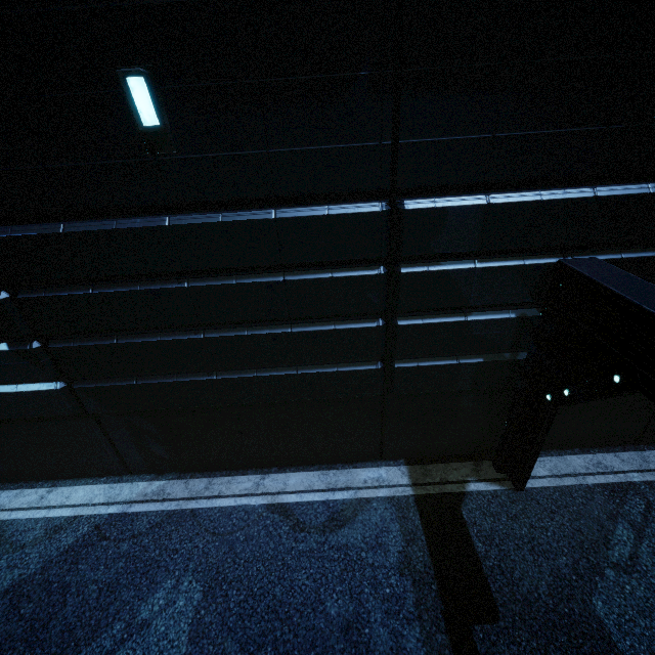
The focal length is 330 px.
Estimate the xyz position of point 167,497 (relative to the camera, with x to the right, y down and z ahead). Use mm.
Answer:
(-3603, 3833, 7367)

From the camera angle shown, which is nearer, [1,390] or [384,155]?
[384,155]

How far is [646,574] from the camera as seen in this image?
18.5 feet

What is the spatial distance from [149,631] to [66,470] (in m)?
4.29

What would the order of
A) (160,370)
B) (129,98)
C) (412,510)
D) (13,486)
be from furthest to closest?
(13,486) → (412,510) → (160,370) → (129,98)

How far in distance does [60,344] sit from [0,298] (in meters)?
1.05

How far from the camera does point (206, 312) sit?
17.6ft

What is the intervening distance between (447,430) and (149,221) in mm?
6983

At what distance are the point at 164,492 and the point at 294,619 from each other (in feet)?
12.9

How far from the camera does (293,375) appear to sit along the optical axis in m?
6.10

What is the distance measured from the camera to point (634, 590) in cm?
548

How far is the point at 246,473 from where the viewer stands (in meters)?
7.78

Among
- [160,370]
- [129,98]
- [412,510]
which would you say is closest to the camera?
[129,98]

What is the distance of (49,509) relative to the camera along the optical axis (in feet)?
24.0

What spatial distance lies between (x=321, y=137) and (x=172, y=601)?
25.8 feet

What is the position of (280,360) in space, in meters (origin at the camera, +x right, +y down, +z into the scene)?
(-0.84, 0.60, 5.91)

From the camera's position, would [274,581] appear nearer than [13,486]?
Yes

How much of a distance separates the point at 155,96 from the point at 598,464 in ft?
35.1

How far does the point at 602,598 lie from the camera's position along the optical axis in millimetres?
5414

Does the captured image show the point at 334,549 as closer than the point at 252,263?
No

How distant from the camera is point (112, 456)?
748 cm

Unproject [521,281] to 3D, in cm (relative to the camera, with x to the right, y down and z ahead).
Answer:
(309, -73, 522)

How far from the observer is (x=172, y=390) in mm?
6211
